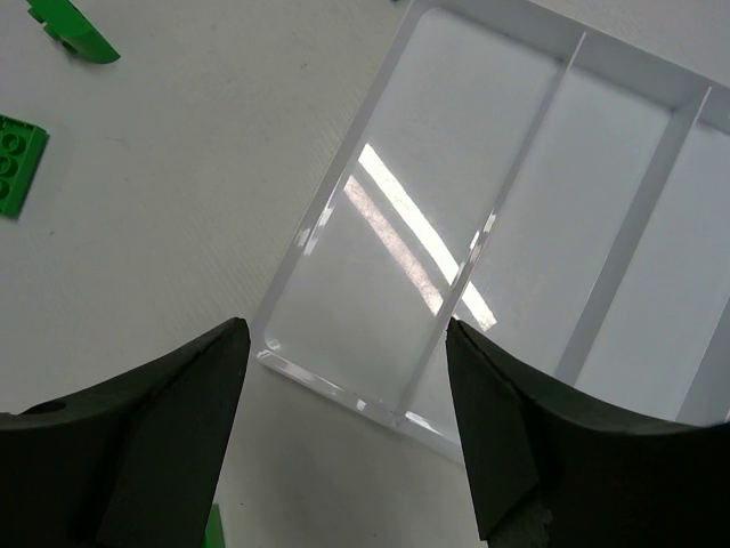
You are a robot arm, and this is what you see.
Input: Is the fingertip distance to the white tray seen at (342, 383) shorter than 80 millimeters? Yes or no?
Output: no
